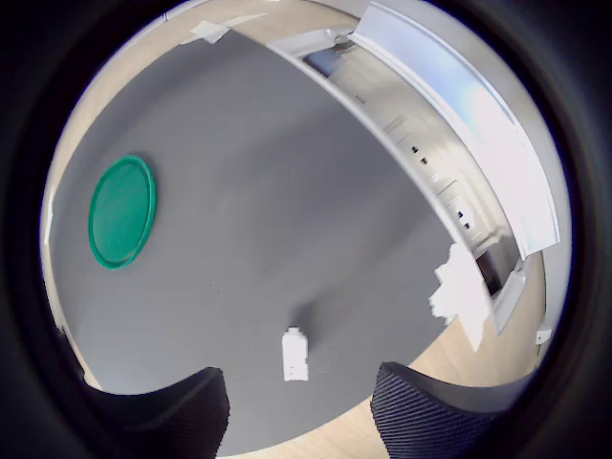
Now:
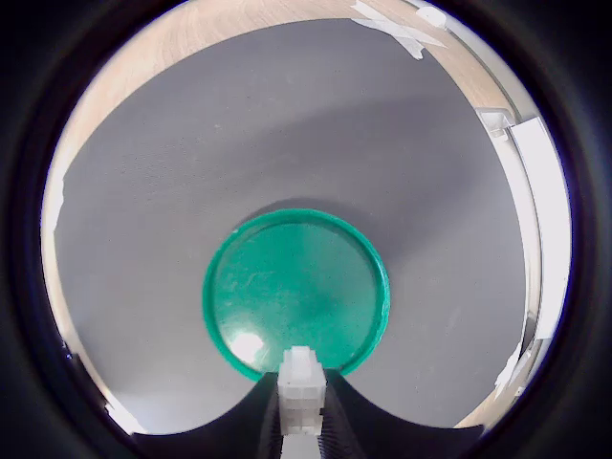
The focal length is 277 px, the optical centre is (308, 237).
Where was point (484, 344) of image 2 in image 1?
[312, 230]
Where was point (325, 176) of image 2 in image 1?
[132, 140]
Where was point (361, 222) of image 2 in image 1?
[144, 152]
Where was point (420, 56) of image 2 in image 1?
[218, 39]
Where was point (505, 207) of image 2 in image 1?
[296, 89]
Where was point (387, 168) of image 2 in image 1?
[162, 118]
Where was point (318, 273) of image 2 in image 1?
[123, 187]
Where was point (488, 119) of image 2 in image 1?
[288, 40]
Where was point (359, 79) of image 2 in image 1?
[162, 82]
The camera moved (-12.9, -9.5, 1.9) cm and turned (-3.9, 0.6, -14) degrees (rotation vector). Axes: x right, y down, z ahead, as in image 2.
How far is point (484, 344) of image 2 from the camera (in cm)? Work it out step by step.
In image 1: (312, 230)
Lens distortion: too large to triangulate
Depth by eye ≈ 13.4 cm
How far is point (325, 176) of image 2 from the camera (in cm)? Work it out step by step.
In image 1: (132, 140)
Lens distortion: too large to triangulate
Depth by eye ≈ 12.4 cm
